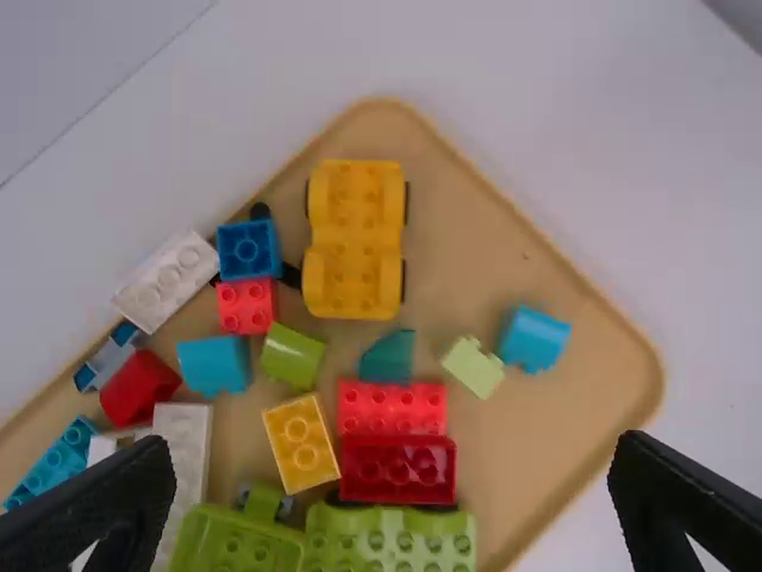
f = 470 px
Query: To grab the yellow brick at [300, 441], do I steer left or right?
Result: To line up with the yellow brick at [300, 441], the gripper must shift left.
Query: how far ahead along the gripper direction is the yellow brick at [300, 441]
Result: Measured along the approach axis, the fingertips are short of the yellow brick at [300, 441] by 5.1 inches.
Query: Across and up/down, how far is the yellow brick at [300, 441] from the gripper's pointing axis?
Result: The sideways and vertical offset from the gripper's axis to the yellow brick at [300, 441] is 2.0 inches to the left and 4.7 inches down.
